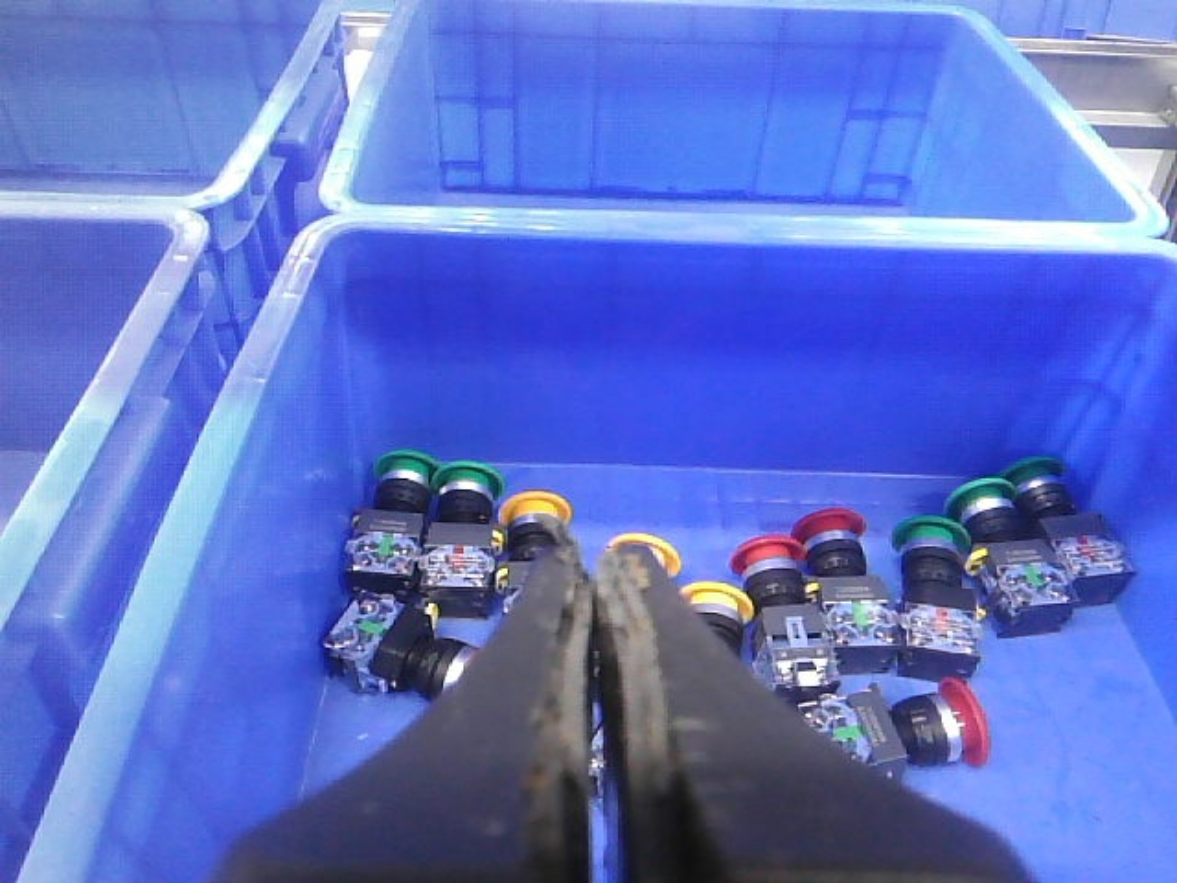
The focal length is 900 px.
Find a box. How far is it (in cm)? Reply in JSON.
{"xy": [902, 118], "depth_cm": 71.4}
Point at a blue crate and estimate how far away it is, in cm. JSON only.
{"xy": [712, 385], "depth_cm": 48.3}
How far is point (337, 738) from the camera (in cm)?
39.9
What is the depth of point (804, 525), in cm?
46.7
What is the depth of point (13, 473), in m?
0.495
